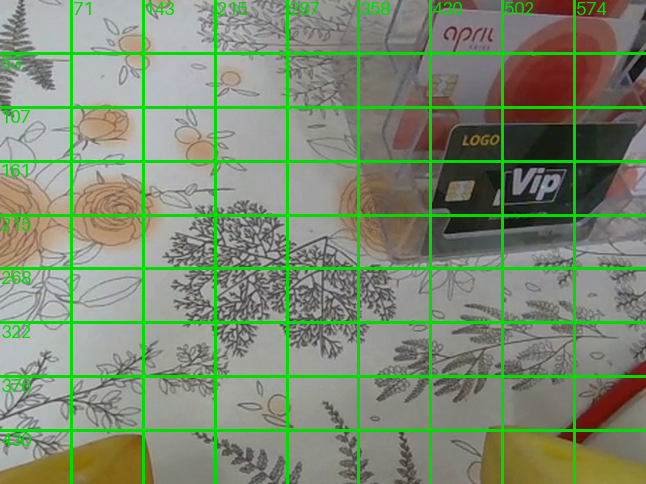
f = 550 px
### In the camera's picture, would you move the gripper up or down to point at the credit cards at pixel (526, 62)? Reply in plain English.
To aim directly at the credit cards at pixel (526, 62), the end effector must shift, in its own camera frame, up.

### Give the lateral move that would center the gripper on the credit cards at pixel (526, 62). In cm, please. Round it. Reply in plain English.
Measured sideways from the fingers, the position of the credit cards at pixel (526, 62) is 8cm right.

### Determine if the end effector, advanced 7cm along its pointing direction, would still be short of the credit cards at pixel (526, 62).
Yes

